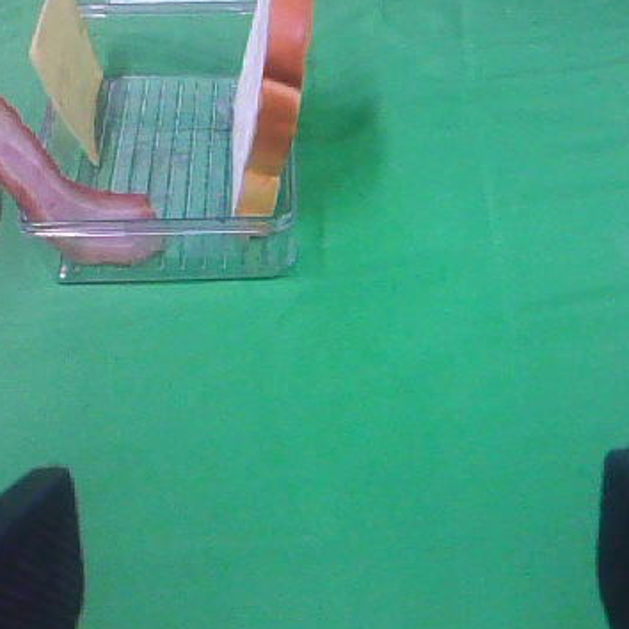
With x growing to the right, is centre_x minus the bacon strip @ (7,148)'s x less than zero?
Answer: no
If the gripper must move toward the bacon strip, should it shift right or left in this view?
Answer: left
